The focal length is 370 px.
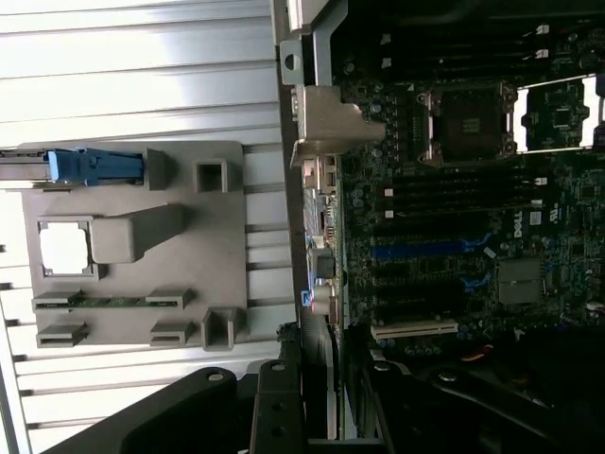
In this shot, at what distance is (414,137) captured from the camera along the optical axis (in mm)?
354

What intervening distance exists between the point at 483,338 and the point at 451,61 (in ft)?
0.91

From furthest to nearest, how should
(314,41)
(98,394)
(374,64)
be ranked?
(98,394) → (374,64) → (314,41)

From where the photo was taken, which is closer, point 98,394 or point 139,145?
point 139,145

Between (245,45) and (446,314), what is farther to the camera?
(446,314)

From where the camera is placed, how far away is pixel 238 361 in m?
0.40

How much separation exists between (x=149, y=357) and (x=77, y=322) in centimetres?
8.3

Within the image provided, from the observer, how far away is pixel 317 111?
0.11 meters

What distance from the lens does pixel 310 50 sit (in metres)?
0.21

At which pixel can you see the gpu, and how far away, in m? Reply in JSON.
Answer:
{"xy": [319, 373], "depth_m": 0.130}

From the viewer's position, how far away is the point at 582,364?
319mm

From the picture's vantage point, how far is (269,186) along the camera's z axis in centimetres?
37.7

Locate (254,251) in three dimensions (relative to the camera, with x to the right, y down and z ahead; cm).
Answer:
(-4.8, 2.0, 38.6)

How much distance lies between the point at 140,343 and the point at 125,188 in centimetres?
16.3

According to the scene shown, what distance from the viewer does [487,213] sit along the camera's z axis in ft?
1.21

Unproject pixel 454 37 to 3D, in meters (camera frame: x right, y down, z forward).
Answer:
(0.140, -0.178, 0.338)

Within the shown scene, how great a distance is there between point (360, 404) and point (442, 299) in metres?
0.30

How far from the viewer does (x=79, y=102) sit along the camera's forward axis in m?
0.36

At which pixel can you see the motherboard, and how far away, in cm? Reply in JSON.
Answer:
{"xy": [454, 218], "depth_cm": 36.7}
